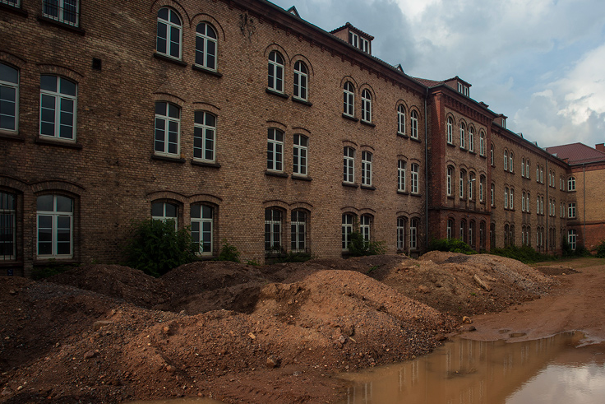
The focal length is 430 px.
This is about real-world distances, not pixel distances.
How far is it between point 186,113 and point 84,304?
8.16 metres

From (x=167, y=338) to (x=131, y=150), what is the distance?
7.94 metres

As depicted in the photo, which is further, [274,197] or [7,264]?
[274,197]

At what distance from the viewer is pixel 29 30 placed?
38.2 ft

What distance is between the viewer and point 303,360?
7142mm

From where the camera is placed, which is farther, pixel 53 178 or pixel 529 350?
pixel 53 178

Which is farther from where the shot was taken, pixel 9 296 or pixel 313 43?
pixel 313 43

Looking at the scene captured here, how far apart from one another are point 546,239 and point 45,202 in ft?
146

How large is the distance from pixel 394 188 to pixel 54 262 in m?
16.5

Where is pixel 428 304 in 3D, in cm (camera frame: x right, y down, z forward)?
(366, 297, 1190)

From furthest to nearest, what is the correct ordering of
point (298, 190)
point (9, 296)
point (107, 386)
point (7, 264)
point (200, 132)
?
point (298, 190) > point (200, 132) > point (7, 264) > point (9, 296) > point (107, 386)

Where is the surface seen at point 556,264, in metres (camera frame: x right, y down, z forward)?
(20.56, 5.04, 32.74)

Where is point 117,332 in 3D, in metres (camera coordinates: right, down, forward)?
(-2.93, 2.08, 6.87)

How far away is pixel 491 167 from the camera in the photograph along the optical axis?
33.4 meters

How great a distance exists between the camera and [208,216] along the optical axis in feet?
49.1

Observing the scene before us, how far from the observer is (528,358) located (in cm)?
759

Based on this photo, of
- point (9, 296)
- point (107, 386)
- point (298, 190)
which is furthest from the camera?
point (298, 190)

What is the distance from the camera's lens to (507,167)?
119 ft

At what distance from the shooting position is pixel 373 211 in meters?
21.3

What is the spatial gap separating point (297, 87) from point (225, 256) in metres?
8.07

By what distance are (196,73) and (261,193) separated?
15.4 ft

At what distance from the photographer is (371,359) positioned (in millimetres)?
7399

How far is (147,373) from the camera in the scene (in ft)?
20.0
